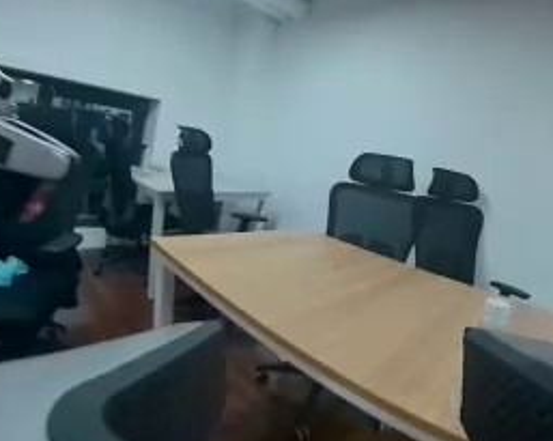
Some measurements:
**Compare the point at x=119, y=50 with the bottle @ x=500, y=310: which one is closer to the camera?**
bottle @ x=500, y=310

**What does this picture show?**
An office room with a light wood table, several black office chairs, a white desk by the back wall and a dark window on the left.

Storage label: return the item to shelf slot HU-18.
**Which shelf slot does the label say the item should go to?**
HU-18

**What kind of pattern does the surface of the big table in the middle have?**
Wood grain

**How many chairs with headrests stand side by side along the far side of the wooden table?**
Two

